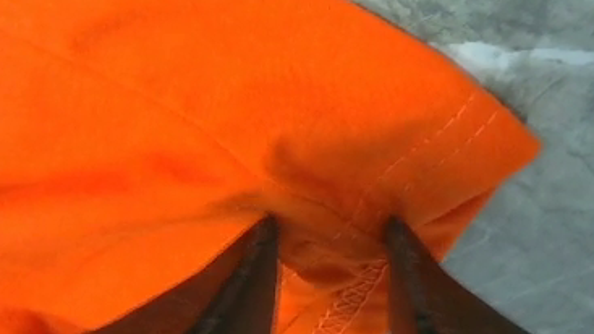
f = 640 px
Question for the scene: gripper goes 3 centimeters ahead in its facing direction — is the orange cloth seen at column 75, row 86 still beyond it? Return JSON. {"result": false}
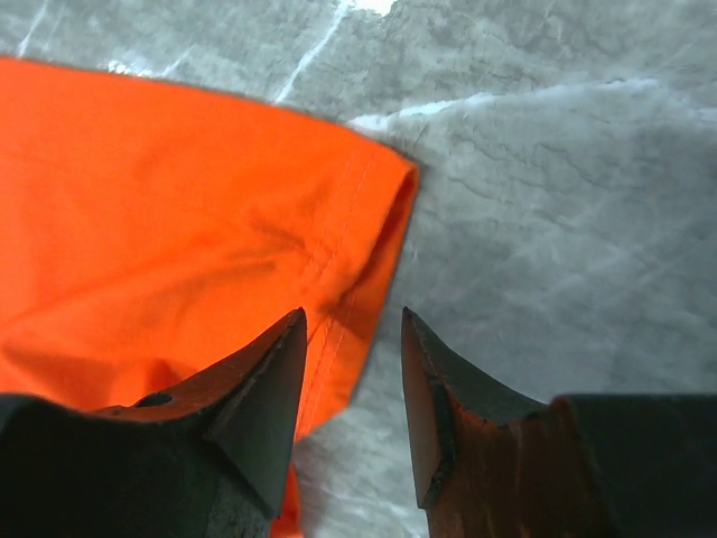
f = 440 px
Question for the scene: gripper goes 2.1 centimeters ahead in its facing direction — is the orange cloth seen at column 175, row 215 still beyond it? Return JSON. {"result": true}
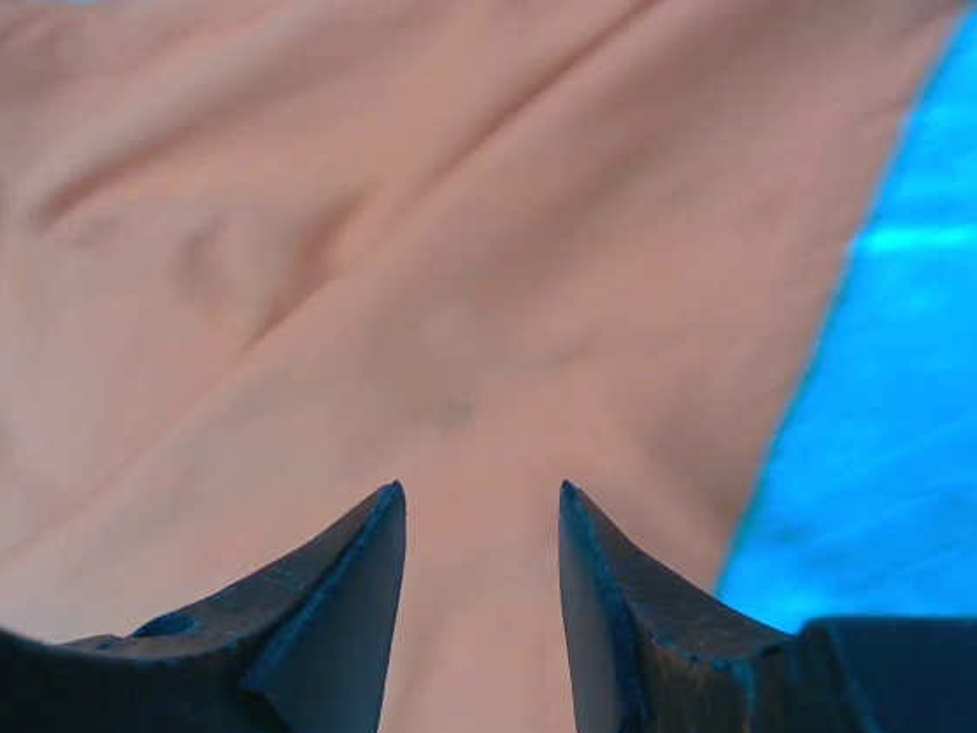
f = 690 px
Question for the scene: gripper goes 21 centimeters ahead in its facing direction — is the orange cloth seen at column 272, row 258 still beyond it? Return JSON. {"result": false}
